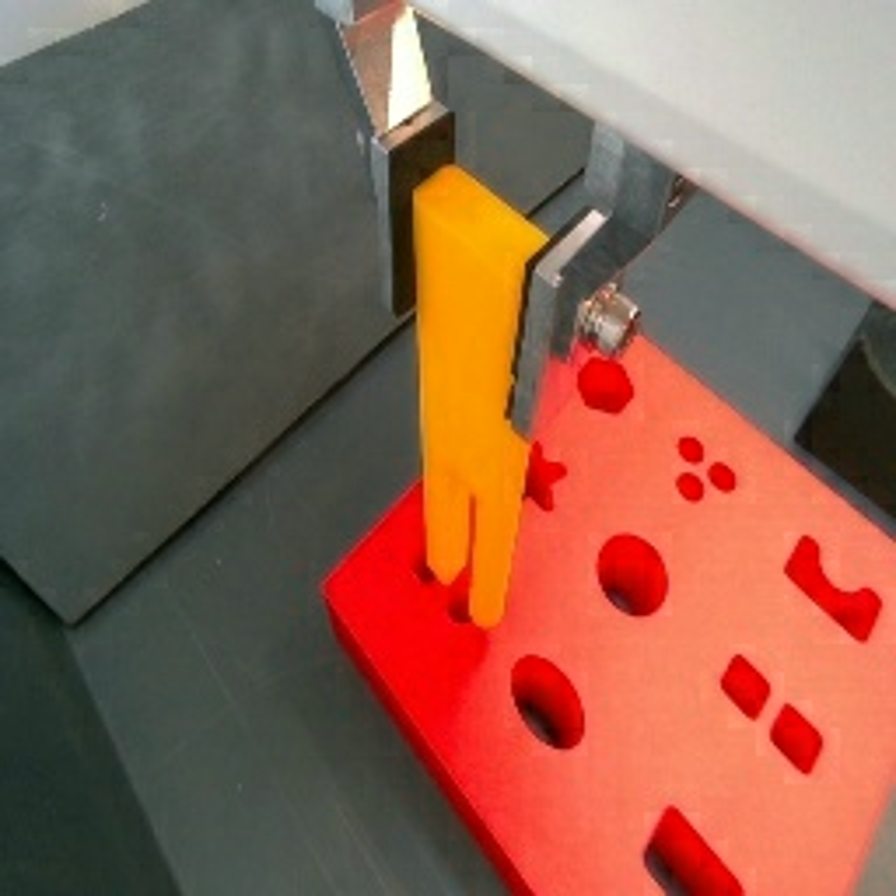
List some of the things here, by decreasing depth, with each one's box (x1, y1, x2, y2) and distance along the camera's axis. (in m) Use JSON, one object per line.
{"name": "dark gray flat panel", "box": [0, 0, 588, 620], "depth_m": 0.334}
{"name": "red shape sorter board", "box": [326, 340, 896, 896], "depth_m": 0.256}
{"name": "dark gray flat panel", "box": [0, 567, 175, 896], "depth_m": 0.231}

